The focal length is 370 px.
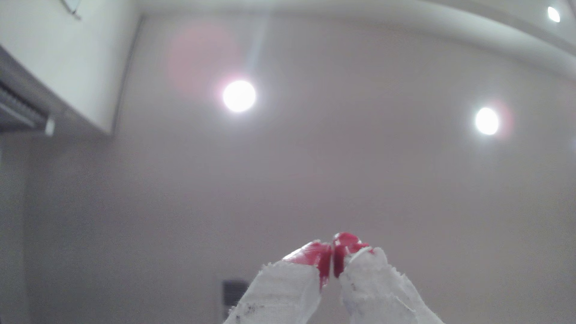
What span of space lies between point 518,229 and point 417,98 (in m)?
0.680

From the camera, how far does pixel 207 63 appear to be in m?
1.238

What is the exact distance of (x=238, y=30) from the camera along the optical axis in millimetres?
1254

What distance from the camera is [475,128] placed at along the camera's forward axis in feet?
4.175

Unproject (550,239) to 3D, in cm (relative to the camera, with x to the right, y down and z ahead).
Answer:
(110.6, 31.3, 125.3)

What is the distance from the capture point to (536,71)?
52.04 inches

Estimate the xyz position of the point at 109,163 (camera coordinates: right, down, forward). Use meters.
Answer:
(-0.701, -0.024, 1.179)

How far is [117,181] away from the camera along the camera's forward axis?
1175 mm

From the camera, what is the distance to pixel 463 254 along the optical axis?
121.7 centimetres

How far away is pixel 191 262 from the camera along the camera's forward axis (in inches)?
45.91

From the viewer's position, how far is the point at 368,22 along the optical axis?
1.284 m

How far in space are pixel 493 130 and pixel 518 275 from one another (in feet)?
2.018

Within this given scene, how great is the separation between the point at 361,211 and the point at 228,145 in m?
0.493

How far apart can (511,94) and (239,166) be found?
1130 mm

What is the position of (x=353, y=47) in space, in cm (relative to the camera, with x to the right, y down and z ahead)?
(18.3, -44.3, 127.1)

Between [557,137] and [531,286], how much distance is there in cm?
69.0

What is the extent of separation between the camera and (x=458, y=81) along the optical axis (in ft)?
4.217

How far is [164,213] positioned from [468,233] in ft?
3.555
